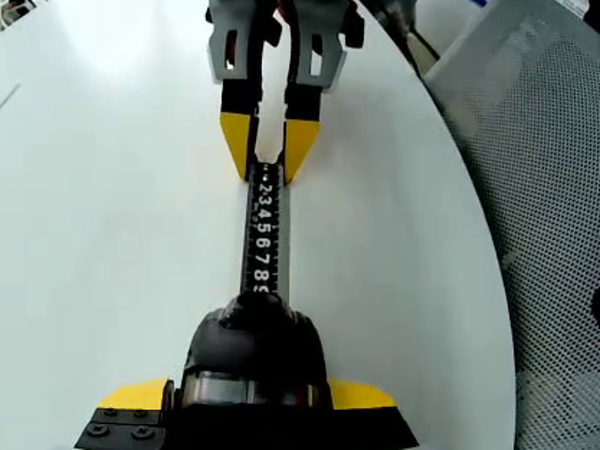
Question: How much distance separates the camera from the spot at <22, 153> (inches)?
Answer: 8.4 inches, roughly.

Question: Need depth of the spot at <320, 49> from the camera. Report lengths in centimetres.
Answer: Roughly 16.4 centimetres from the viewpoint.

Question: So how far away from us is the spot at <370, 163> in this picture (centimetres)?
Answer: The spot at <370, 163> sits about 23.8 centimetres away.

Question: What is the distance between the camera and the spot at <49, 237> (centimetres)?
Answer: Around 17.1 centimetres.

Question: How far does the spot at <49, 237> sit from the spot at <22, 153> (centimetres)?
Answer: ~14.1 centimetres

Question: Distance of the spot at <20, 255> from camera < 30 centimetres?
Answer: yes

